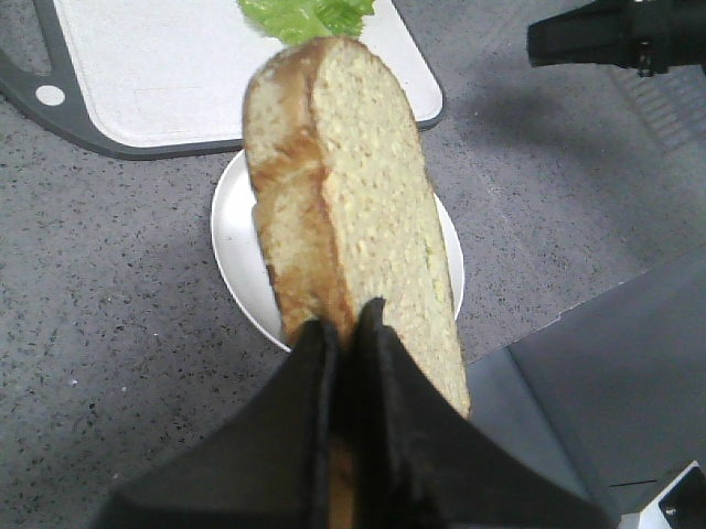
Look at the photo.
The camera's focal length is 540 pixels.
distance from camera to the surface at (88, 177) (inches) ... 13.0
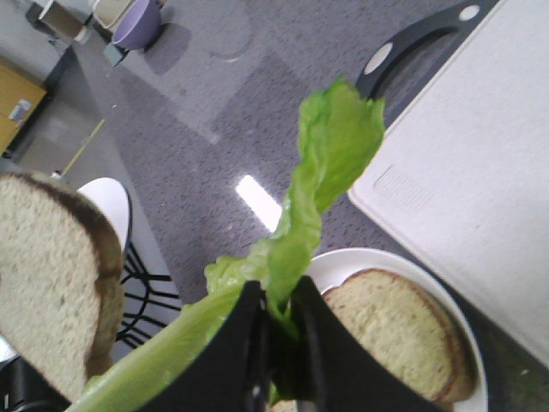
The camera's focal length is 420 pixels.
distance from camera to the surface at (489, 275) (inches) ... 10.2
